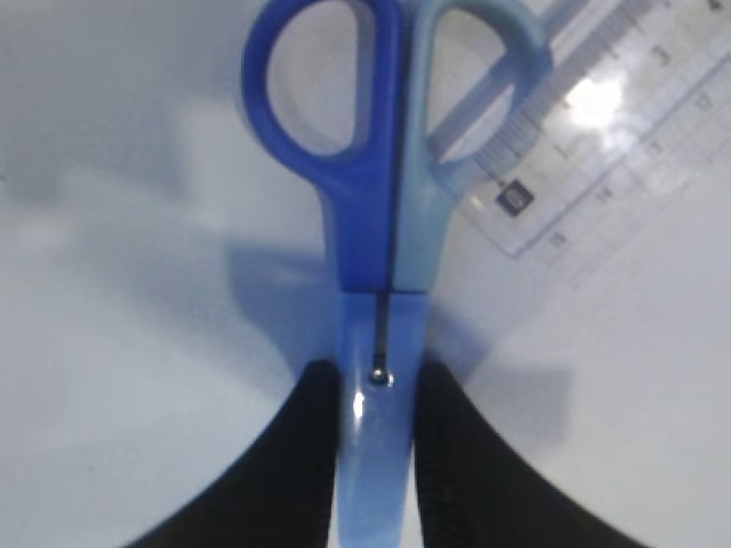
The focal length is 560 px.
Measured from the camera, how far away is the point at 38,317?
11.5cm

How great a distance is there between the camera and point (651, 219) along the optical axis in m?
0.11

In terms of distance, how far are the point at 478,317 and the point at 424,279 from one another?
0.02 metres

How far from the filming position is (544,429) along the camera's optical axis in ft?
0.41

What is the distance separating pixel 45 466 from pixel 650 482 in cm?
13.6

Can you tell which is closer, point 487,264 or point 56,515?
point 487,264

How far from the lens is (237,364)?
0.388 ft

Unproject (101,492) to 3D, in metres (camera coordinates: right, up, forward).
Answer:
(-0.060, -0.054, 0.129)

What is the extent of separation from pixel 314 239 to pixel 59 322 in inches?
2.17

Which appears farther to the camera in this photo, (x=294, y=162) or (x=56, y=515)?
(x=56, y=515)

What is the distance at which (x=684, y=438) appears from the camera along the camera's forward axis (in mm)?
125

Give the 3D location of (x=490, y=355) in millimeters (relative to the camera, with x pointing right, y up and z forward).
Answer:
(26, -21, 118)

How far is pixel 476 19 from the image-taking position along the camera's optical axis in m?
0.10

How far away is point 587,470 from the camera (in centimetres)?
12.8

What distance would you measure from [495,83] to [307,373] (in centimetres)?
6.6

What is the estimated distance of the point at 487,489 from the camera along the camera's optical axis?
0.07 m

